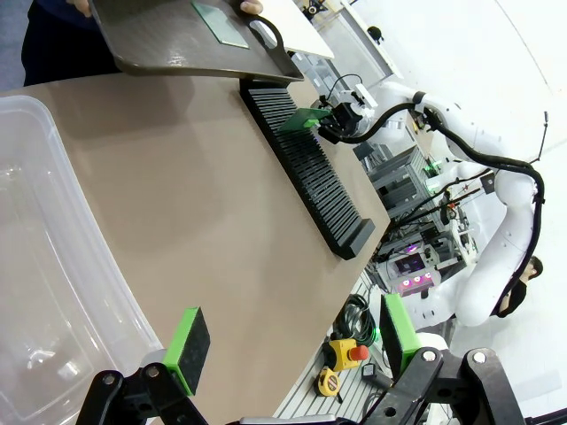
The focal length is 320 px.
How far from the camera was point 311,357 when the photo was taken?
21.13 inches

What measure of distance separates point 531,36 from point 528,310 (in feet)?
10.668

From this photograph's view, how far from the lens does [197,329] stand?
12.3 cm

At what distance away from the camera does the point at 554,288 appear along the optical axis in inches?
105.62

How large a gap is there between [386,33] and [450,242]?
2637 millimetres

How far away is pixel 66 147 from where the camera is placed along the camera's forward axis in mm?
349

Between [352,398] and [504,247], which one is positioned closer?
[504,247]

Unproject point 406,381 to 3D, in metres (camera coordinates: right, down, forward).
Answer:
(0.036, 0.048, 0.082)

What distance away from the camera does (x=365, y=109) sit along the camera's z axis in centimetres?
80.3

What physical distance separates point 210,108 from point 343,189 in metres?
0.407

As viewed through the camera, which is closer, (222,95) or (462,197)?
(222,95)

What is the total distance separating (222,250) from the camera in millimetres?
491

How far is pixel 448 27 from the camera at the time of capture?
3016 millimetres

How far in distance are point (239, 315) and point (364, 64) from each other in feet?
11.895

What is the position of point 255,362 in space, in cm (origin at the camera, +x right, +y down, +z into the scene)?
(-4.2, 21.8, 44.8)

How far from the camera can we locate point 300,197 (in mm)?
708

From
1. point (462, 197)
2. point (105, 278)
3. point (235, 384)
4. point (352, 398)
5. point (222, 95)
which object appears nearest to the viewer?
point (105, 278)

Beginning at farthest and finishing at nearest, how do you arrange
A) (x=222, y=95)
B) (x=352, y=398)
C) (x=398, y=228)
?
(x=398, y=228)
(x=352, y=398)
(x=222, y=95)

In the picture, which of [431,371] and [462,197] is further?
[462,197]

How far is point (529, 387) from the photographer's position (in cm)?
201.7

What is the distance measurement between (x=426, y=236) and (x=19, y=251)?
9.195ft

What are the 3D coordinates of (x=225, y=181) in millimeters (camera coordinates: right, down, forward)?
(-102, -63, 555)

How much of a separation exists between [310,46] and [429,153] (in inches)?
90.58
